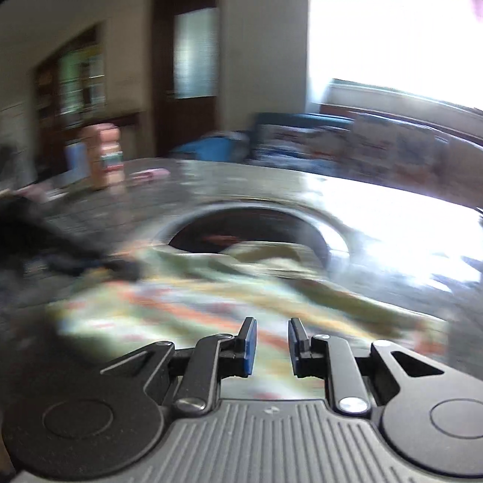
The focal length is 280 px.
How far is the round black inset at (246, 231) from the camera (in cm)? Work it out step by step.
True size ≈ 20.9 cm
Opposite edges: (184, 225), (324, 240)
Size in pixels = √((324 − 184)² + (240 − 225)²) = 141 px
Distance from the camera = focal length × true size / size in pixels = 280 × 20.9 / 141 = 41.5 cm
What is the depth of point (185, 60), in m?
2.22
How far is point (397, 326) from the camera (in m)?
0.22
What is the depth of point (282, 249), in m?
0.32
